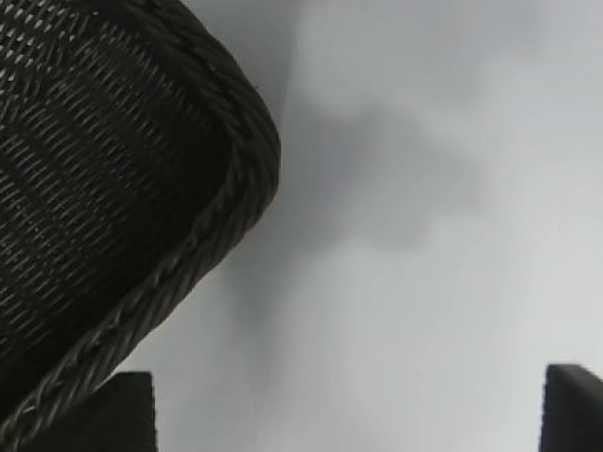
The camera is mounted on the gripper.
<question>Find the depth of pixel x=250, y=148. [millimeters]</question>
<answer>About 297 millimeters.</answer>
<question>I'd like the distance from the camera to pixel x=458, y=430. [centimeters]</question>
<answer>About 30.7 centimeters.</answer>
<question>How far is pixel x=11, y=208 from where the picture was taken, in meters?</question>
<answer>About 0.363 meters.</answer>
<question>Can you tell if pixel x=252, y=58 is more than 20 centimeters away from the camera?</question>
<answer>Yep.</answer>
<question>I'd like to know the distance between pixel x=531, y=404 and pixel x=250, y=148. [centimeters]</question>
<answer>About 16.3 centimeters.</answer>
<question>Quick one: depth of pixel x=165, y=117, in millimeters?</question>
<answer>About 346 millimeters.</answer>
